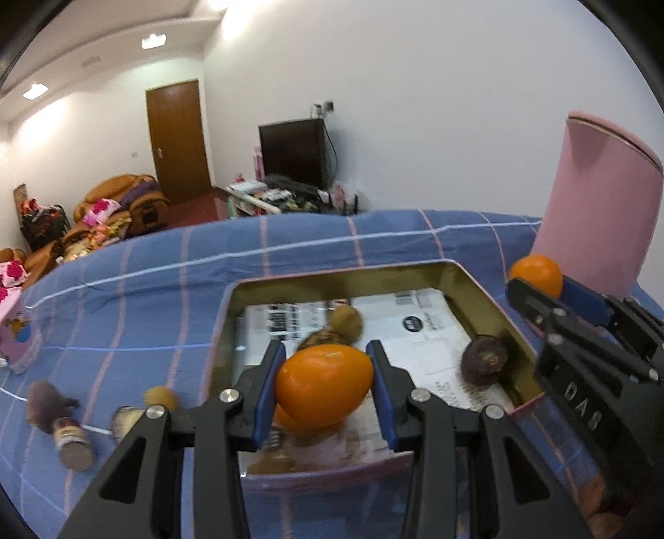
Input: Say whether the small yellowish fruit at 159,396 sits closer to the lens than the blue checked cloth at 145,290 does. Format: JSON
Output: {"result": true}
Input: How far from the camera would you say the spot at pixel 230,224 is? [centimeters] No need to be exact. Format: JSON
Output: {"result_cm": 26}
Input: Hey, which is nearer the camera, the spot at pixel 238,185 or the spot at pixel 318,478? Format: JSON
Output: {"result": "spot at pixel 318,478"}
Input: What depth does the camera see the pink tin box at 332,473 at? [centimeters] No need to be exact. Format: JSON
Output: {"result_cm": 8}
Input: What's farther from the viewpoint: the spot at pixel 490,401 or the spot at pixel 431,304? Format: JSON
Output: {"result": "spot at pixel 431,304"}
